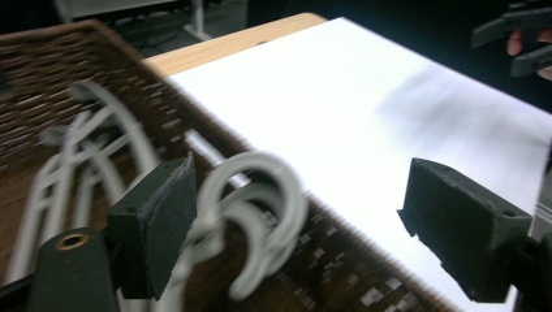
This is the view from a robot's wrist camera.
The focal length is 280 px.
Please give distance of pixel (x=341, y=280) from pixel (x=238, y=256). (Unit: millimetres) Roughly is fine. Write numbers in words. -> one hundred five millimetres
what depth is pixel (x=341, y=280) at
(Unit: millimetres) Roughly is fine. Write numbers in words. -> one hundred eighty-eight millimetres
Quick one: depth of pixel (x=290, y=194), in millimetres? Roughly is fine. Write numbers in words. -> one hundred seventy-five millimetres
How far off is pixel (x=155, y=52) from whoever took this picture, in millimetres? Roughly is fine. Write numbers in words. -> one thousand seven hundred fifty-three millimetres
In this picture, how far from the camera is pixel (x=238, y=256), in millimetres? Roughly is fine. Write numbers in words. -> two hundred fifty-eight millimetres
